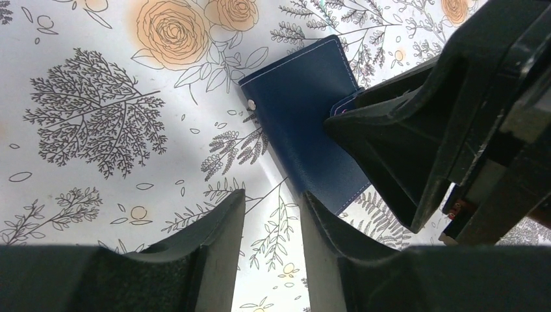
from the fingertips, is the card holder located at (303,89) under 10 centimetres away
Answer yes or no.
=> Yes
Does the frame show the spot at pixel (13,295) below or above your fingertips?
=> Below
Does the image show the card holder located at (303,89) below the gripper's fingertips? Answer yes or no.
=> No
